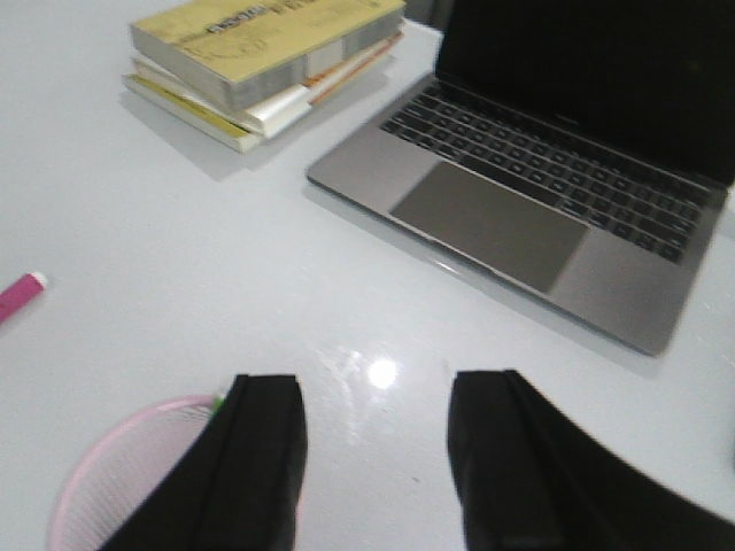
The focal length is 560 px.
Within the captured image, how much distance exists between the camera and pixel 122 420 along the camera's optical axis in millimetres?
330

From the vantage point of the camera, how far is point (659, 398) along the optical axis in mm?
366

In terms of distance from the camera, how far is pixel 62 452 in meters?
0.32

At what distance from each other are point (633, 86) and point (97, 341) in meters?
0.47

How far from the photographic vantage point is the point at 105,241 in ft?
1.36

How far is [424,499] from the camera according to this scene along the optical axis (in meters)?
0.32

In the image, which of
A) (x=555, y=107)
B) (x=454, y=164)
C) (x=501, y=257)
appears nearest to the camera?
(x=501, y=257)

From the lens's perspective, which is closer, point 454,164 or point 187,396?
point 187,396

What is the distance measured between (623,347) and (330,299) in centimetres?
20.4

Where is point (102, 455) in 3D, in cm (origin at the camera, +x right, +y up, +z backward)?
(-14.3, -10.5, -31.2)

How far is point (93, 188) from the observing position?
450 mm

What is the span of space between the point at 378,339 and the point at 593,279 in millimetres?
167

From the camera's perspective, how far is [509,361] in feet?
1.24

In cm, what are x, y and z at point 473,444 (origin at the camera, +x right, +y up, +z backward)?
(1.8, -3.0, -9.4)

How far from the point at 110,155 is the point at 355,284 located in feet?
0.79

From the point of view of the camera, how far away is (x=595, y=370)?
1.235ft

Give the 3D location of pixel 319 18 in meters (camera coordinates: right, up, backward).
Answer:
(-0.040, 0.222, -0.518)

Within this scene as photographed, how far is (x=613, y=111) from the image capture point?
1.681 feet

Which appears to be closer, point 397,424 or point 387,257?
point 397,424

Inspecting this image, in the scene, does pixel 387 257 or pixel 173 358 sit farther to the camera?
pixel 387 257

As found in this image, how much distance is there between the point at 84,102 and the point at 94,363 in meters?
0.28

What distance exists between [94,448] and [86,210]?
0.20m

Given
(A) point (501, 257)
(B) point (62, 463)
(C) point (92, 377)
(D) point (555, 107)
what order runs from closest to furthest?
1. (B) point (62, 463)
2. (C) point (92, 377)
3. (A) point (501, 257)
4. (D) point (555, 107)
